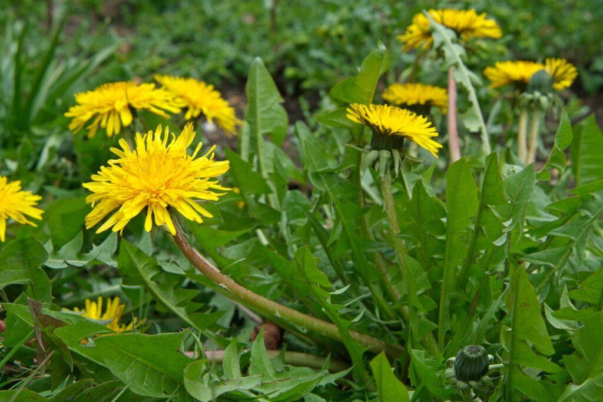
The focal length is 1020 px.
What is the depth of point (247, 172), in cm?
39.4
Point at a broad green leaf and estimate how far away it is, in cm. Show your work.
Location: (456, 233)
Opposite edges: (441, 349), (463, 158)
Size in pixels = sqrt((463 - 441)**2 + (349 - 158)**2) = 192 px
Actual size ~ 6.5 cm
Depth = focal length * actual size / size in pixels = 1020 * 6.5 / 192 = 34.5 cm
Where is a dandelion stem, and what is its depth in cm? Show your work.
Location: (274, 306)
Opposite edges: (172, 236), (397, 355)
Size in pixels = sqrt((397 - 172)**2 + (355 - 236)**2) = 255 px
Actual size ~ 8.6 cm
Depth = focal length * actual size / size in pixels = 1020 * 8.6 / 255 = 34.4 cm
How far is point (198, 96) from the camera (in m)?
0.416
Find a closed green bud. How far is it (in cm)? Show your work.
Location: (471, 362)
Opposite edges: (460, 379), (482, 346)
Size in pixels = sqrt((482 - 460)**2 + (379 - 346)**2) = 40 px
Actual size ~ 1.2 cm
Depth = focal length * actual size / size in pixels = 1020 * 1.2 / 40 = 30.6 cm
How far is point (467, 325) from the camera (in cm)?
35.1
